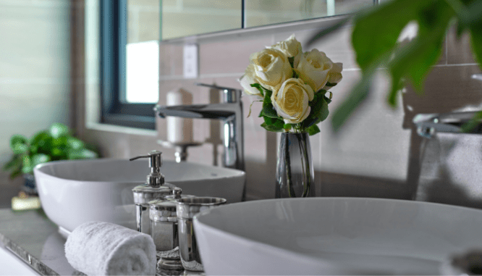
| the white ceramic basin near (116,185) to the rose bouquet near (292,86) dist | 42 cm |
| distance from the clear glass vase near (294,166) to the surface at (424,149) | 27 cm |
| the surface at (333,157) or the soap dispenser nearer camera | the soap dispenser |
